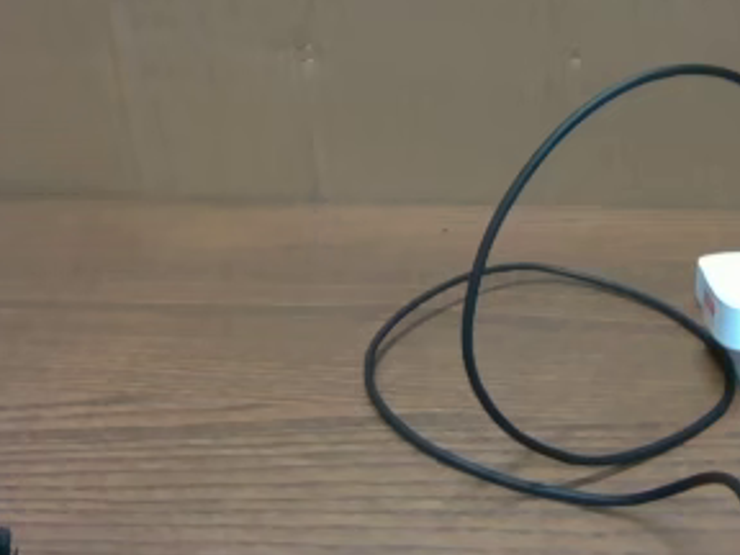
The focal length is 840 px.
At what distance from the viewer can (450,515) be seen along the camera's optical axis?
1.166ft

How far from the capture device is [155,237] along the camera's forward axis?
624 millimetres

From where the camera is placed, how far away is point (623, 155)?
59.4cm

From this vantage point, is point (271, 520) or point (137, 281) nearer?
point (271, 520)

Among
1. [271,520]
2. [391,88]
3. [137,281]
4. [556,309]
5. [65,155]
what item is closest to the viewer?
[271,520]

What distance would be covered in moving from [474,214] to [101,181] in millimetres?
308

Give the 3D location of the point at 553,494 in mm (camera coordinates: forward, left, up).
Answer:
(357, -79, -93)

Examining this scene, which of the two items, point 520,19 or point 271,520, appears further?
point 520,19

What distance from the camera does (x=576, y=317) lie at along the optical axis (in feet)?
1.584

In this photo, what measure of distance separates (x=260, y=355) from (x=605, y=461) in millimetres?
198

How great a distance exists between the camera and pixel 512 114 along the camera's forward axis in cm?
59.8

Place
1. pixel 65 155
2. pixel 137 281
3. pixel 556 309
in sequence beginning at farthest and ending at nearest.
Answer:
pixel 65 155 > pixel 137 281 > pixel 556 309

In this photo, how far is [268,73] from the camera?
621 mm

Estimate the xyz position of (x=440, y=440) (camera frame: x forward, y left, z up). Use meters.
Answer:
(0.398, -0.034, -0.077)

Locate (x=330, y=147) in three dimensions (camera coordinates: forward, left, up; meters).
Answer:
(0.639, 0.029, 0.100)

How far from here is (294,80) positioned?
620 mm

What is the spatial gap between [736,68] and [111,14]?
45.3 cm

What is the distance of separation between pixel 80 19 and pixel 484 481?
47.0 centimetres

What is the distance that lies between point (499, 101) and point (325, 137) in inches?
5.35

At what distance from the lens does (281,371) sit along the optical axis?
1.503 ft

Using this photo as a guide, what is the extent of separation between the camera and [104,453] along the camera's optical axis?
40.9 centimetres

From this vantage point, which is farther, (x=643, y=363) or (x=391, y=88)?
(x=391, y=88)

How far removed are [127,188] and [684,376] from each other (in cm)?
46.6
